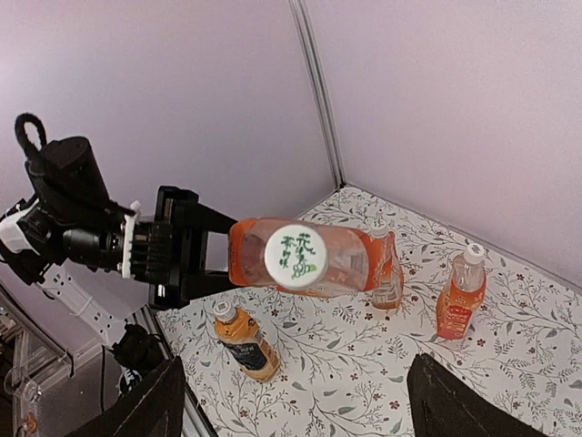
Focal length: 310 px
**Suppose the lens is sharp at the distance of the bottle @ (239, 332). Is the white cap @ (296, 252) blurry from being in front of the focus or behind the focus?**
In front of the focus.

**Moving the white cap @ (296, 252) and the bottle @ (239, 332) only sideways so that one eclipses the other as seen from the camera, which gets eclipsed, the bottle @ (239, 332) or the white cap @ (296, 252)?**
The bottle.

